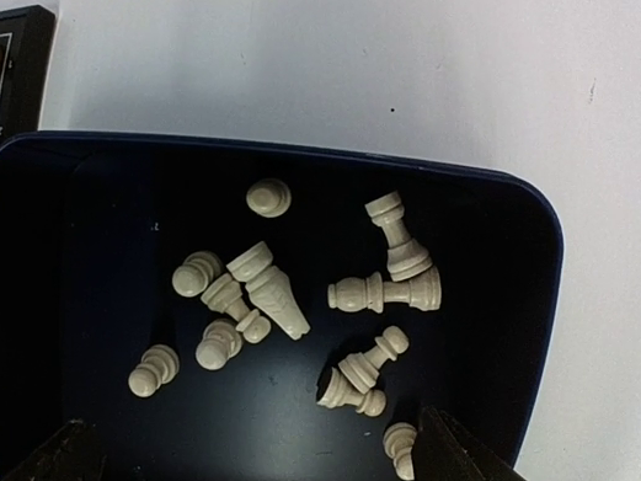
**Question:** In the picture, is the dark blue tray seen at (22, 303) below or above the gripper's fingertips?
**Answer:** above

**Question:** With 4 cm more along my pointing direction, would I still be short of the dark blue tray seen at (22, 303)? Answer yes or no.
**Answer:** yes

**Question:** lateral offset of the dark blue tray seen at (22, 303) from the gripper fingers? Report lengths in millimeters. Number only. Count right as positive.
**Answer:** -93

